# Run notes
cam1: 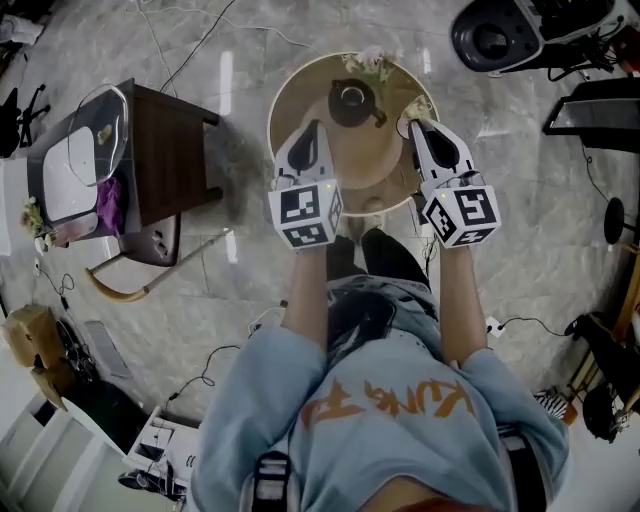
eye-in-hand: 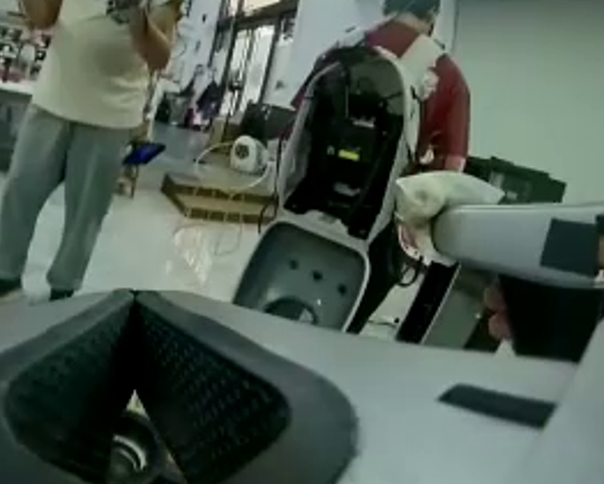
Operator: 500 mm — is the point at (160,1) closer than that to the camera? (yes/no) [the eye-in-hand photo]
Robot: No.
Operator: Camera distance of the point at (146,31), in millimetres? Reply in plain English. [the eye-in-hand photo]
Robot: That's 715 mm.
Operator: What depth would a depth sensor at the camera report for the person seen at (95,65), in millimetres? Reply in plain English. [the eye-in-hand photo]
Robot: Roughly 824 mm.
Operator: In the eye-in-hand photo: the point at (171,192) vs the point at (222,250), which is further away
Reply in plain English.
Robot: That's the point at (171,192).
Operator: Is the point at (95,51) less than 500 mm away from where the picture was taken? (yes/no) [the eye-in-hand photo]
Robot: No.
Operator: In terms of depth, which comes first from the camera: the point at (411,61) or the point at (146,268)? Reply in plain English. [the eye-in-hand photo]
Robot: The point at (411,61) is in front.
